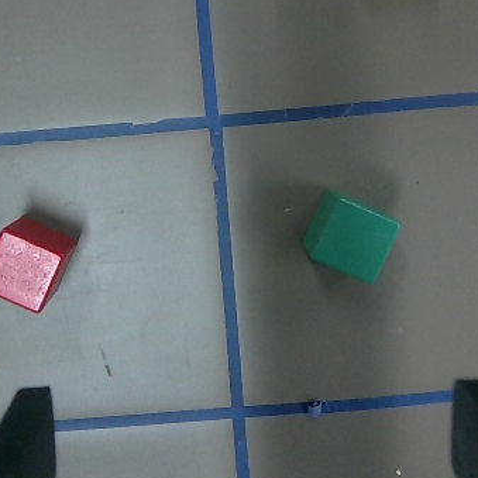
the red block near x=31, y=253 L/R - left
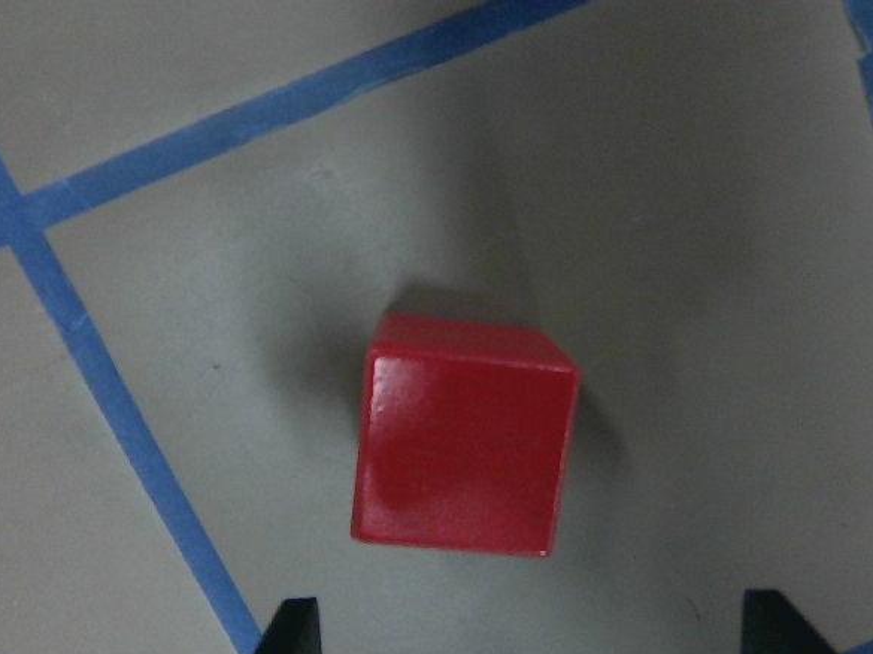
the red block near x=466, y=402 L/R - left
